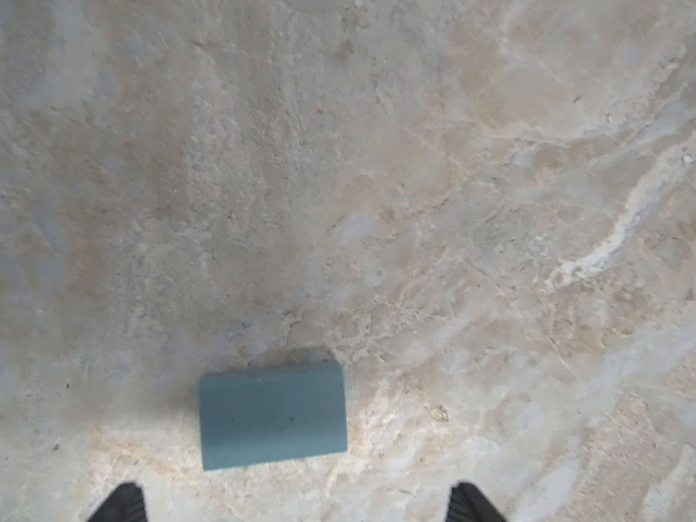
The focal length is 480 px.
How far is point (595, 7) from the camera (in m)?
0.163
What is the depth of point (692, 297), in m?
0.173
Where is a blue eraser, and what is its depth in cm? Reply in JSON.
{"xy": [273, 413], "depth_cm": 14.3}
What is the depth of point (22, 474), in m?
0.143
